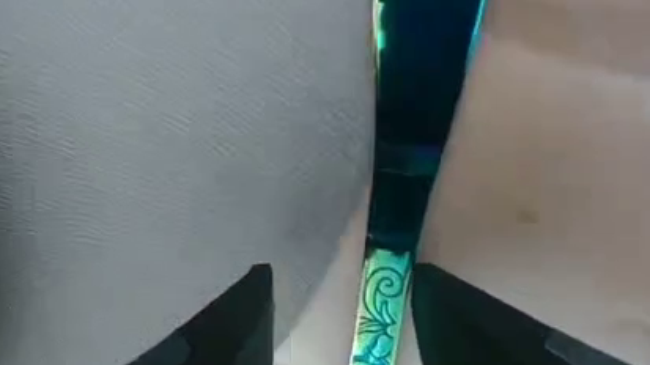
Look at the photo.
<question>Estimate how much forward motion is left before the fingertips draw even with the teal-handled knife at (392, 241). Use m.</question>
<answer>0.008</answer>
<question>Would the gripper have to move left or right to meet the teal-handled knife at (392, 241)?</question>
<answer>right</answer>
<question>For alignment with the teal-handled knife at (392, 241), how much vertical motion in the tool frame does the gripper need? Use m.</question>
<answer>up 0.006</answer>
